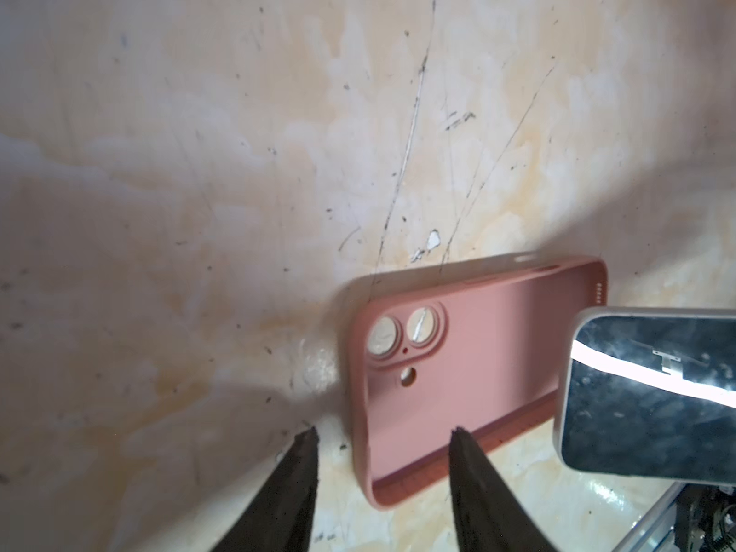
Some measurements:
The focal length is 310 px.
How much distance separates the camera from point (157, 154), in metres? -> 0.080
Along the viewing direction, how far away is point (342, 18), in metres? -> 0.094
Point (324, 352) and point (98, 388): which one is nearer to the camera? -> point (98, 388)
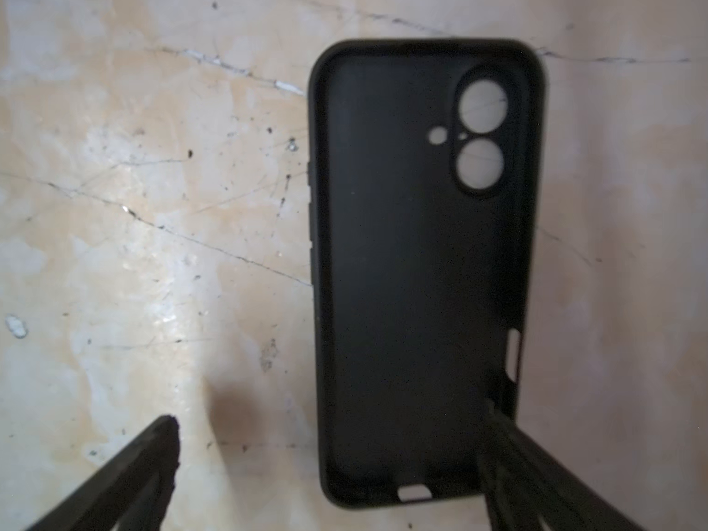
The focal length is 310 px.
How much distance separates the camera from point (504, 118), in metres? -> 0.113
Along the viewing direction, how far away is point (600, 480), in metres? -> 0.147
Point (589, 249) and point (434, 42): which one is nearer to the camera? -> point (434, 42)
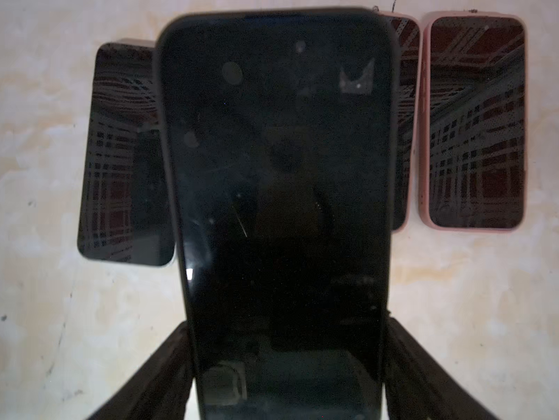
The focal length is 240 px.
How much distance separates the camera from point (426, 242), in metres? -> 0.175
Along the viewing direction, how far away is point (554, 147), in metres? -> 0.175
